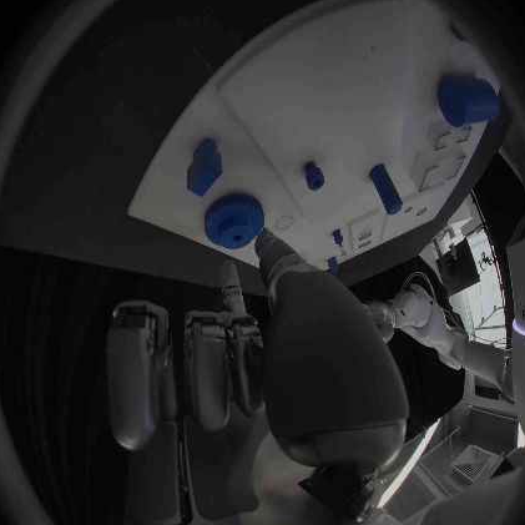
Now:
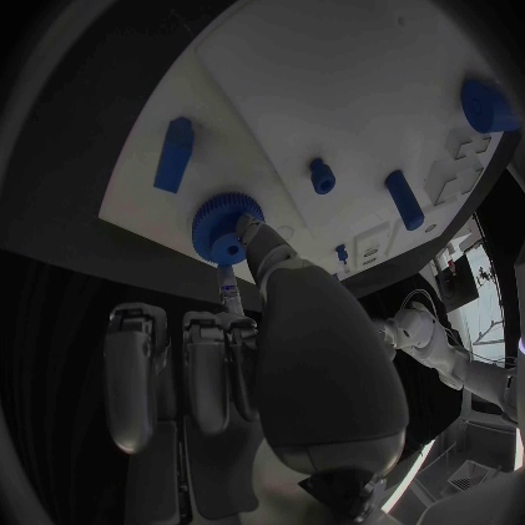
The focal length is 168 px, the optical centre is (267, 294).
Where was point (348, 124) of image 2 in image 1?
[333, 134]
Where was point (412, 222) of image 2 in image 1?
[390, 208]
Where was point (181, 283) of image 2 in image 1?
[194, 271]
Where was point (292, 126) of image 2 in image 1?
[289, 140]
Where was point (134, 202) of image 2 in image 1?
[158, 202]
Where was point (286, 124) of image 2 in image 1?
[284, 139]
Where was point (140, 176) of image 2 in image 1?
[166, 180]
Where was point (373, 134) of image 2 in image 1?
[355, 138]
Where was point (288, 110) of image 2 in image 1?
[286, 129]
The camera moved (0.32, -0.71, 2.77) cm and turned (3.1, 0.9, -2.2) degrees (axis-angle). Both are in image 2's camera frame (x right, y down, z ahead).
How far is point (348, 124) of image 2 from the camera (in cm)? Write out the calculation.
Match in image 1: (333, 134)
Lens distortion: too large to triangulate
Estimated depth ≈ 6.5 cm
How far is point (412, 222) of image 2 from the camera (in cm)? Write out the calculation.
Match in image 1: (390, 208)
Lens distortion: too large to triangulate
Estimated depth ≈ 8.8 cm
